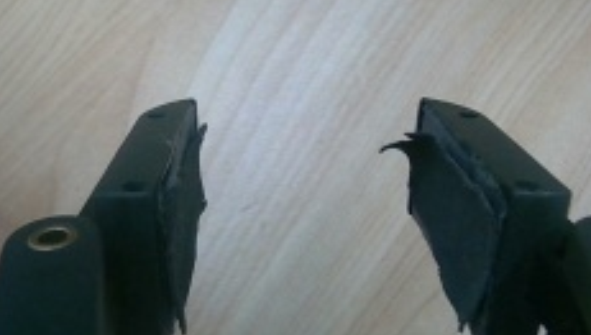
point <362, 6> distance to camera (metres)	0.195
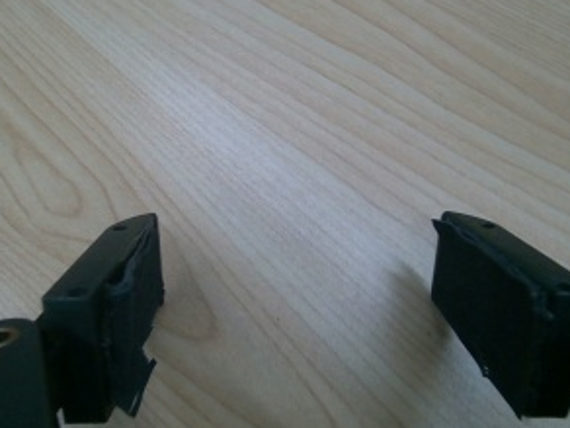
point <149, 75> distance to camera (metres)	0.137
